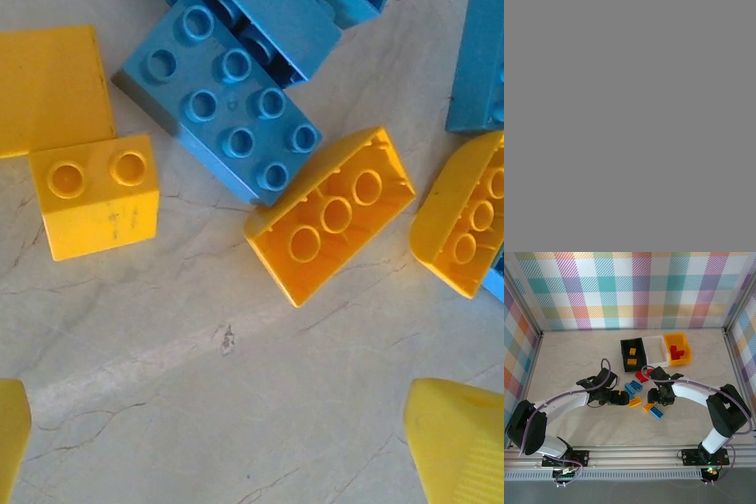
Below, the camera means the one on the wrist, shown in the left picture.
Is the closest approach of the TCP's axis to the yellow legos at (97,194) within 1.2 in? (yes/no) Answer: no
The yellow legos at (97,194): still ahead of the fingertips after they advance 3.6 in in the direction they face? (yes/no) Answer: no
